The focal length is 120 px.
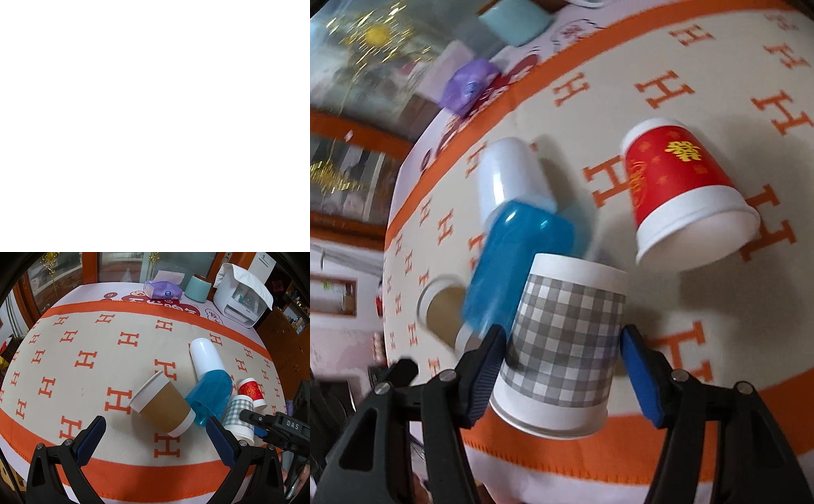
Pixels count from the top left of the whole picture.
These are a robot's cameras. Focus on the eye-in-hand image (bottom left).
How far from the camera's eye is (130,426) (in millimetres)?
188

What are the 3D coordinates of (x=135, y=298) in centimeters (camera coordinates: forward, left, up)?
(37.0, 7.3, 33.0)

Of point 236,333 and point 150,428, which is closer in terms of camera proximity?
point 150,428

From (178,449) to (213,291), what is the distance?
0.743 meters

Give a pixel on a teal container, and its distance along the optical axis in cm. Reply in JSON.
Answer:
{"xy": [197, 288], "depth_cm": 38.9}

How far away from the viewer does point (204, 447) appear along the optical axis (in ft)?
0.624

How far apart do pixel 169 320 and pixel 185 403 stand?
0.904ft

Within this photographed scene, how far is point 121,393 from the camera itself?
0.687 feet

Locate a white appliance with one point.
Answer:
(242,297)

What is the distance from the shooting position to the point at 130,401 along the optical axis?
0.513ft

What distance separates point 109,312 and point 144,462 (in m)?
0.399

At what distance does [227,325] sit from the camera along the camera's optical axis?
40.9cm

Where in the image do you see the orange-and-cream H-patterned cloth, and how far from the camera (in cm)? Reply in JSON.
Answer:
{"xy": [77, 360], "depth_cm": 22.0}

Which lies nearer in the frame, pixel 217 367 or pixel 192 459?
pixel 192 459

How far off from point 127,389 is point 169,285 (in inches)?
17.23

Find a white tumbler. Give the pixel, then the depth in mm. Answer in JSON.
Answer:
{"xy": [207, 356], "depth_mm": 217}

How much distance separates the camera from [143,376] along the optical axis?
0.757 feet

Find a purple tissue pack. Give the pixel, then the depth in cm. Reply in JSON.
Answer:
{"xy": [162, 290], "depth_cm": 35.3}

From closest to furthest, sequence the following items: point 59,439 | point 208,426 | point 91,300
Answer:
point 208,426, point 59,439, point 91,300

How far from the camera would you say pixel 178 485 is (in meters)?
0.152

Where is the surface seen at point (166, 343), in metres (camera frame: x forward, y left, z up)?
(0.279, -0.030, 0.097)

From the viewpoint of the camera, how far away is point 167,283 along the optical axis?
346 mm

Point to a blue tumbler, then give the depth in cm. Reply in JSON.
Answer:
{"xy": [210, 395], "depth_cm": 17.1}
